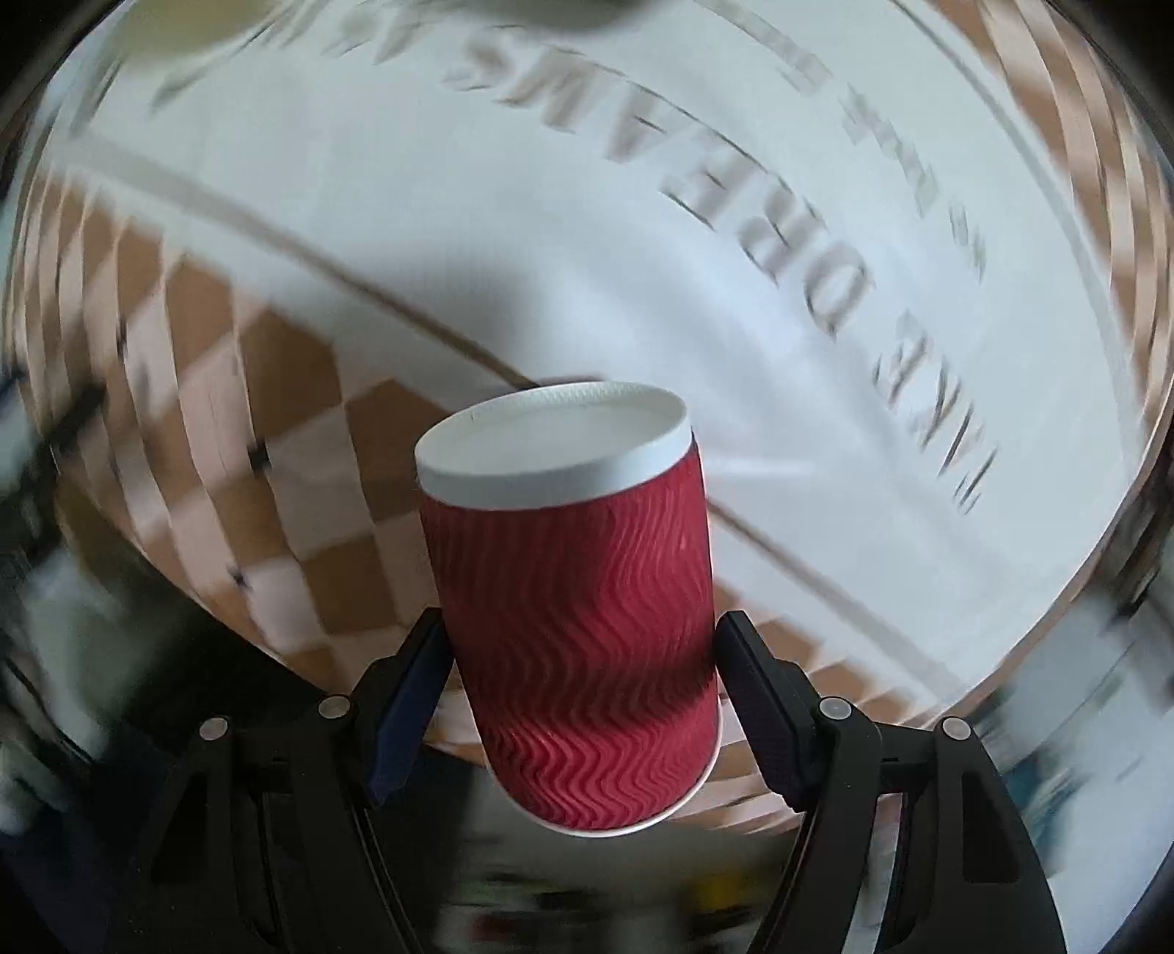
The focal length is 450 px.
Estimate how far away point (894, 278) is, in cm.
10.3
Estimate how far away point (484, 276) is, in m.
0.109
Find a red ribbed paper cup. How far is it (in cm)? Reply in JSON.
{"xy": [564, 511], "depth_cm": 7.5}
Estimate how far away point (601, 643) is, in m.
0.082
